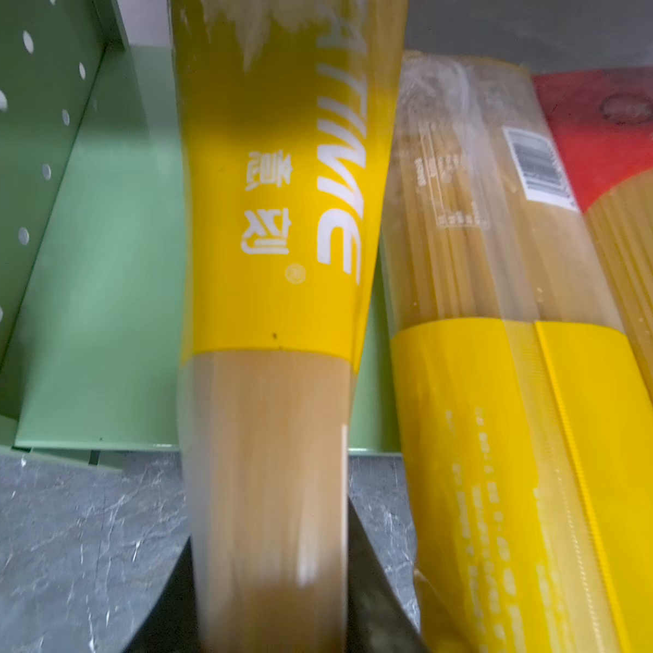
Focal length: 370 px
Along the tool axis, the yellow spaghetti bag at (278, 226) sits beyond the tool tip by 0.8 cm.
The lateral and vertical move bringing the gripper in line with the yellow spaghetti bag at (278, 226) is 0.0 cm left and 7.0 cm up.
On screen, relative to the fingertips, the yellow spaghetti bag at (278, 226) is higher.
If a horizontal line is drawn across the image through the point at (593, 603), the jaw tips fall above it.
